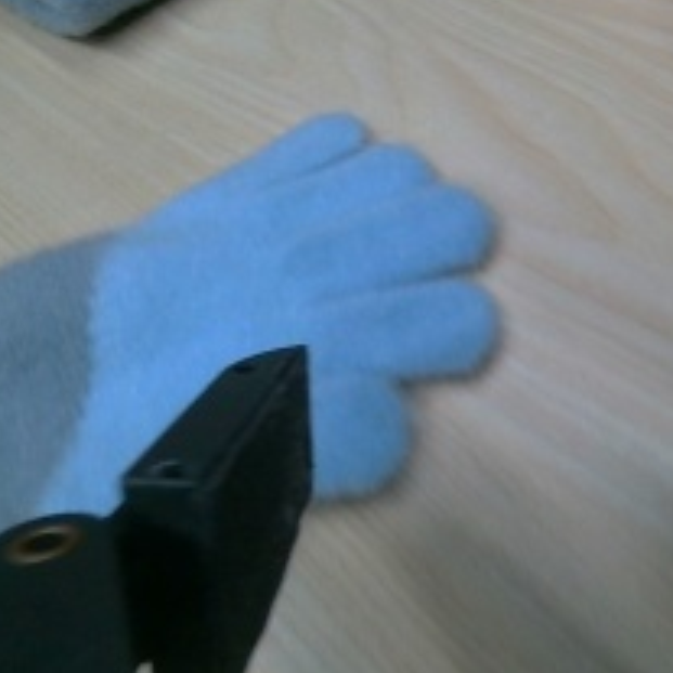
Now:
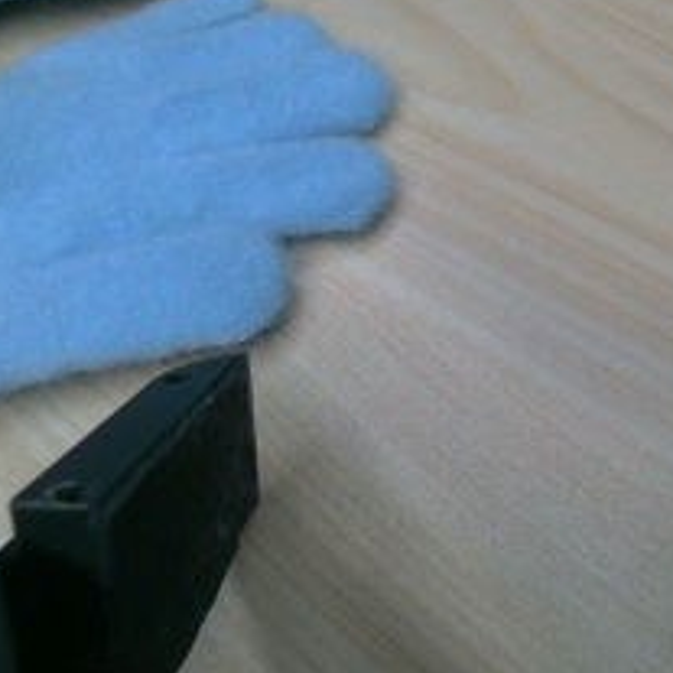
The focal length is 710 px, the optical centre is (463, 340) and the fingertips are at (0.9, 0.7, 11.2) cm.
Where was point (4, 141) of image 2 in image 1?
[157, 299]
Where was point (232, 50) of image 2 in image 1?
[347, 191]
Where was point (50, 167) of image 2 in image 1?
[197, 322]
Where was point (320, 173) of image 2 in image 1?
[434, 318]
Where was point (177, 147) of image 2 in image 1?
[305, 298]
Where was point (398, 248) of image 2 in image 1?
[505, 386]
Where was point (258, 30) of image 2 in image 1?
[369, 168]
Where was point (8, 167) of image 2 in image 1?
[162, 324]
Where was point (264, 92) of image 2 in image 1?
[380, 236]
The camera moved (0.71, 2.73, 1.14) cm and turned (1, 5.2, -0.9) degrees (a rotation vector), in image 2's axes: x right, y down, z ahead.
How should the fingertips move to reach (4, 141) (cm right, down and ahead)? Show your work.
In image 1: (157, 299)
Lens distortion: small
Without the rotation = (157, 299) rotated by (-1, -5.2, 0.9) degrees = (78, 304)
Shift in y = 304 − 141 = 163 px
Pixels from centre = 304 − 340 = -36 px
Depth = (focal length × move down − pixels from centre × move ahead) / shift = (710 × 2.73 − (-36) × 1.14) / 163 = (1938.3 − (-41.04)) / 163 = 1979.34 / 163 = 12.1 cm
Right of the camera = (x − centre x) × depth / focal length = (4 − 463) × 12.1 / 710 = -7.8 cm
Down from the camera = (y − centre y) × depth / focal length = (141 − 340) × 12.1 / 710 = -3.4 cm
Offset = (right, down, depth) − fingertips = (-7.8, -3.4, 12.1) − (0.9, 0.7, 11.2) = (-8.7, -4.1, 0.9) cm
Between the fingers? no
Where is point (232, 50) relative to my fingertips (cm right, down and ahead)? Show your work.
In image 1: (347, 191)
Lens distortion: small
Without the rotation = (347, 191) rotated by (-1, -5.2, 0.9) degrees = (283, 199)
Shift in y = 199 − 50 = 149 px
Pixels from centre = 199 − 340 = -141 px
Depth = (focal length × move down − pixels from centre × move ahead) / shift = (710 × 2.73 − (-141) × 1.14) / 149 = (1938.3 − (-160.74)) / 149 = 2099.04 / 149 = 14.1 cm
Right of the camera = (x − centre x) × depth / focal length = (232 − 463) × 14.1 / 710 = -4.6 cm
Down from the camera = (y − centre y) × depth / focal length = (50 − 340) × 14.1 / 710 = -5.8 cm
Offset = (right, down, depth) − fingertips = (-4.6, -5.8, 14.1) − (0.9, 0.7, 11.2) = (-5.5, -6.5, 2.9) cm
Between the fingers? no
